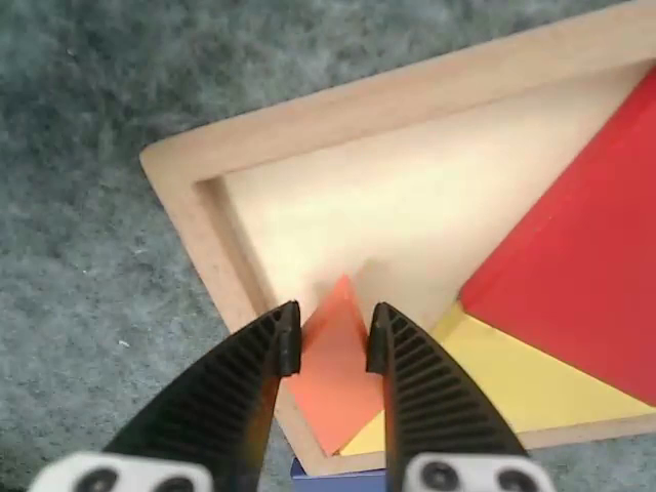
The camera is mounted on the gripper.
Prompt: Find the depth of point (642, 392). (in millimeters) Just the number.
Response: 133

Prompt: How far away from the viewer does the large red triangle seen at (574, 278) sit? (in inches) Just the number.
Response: 4.6

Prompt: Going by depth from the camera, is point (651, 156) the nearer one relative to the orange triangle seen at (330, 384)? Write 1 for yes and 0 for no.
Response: 1

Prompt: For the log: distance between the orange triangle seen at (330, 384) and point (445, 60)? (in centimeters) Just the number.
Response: 8.6

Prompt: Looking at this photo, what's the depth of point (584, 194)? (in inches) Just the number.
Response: 4.1

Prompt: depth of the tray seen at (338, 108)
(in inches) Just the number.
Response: 4.0

